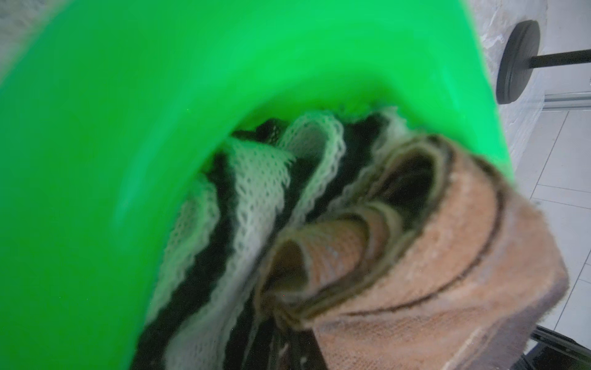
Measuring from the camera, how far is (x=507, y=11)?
0.931 feet

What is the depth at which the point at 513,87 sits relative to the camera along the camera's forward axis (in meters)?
0.34

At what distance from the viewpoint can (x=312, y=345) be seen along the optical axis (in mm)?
67

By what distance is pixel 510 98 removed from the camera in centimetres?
34.3

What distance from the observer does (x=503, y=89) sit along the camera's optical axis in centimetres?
33.0

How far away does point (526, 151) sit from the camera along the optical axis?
0.59 m

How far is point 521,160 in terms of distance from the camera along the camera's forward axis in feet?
1.95

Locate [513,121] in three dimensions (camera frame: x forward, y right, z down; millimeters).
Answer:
(435, 471, -134)

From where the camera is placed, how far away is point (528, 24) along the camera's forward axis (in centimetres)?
32.0

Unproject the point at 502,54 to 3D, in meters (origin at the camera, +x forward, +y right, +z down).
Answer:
(0.313, 0.323, -0.192)

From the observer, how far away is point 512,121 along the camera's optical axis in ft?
1.42

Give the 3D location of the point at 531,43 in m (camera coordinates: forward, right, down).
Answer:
(0.330, 0.385, -0.219)
